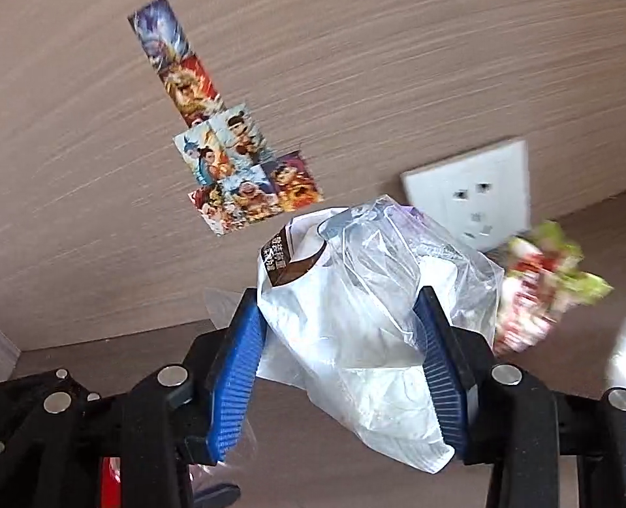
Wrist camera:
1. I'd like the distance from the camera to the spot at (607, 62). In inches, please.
7.6 in
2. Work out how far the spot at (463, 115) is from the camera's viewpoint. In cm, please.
22.6 cm
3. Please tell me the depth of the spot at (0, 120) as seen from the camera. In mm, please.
223 mm
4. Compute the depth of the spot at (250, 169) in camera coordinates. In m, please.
0.254 m
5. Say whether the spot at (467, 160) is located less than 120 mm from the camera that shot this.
No
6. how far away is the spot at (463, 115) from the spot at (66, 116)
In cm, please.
26.4 cm
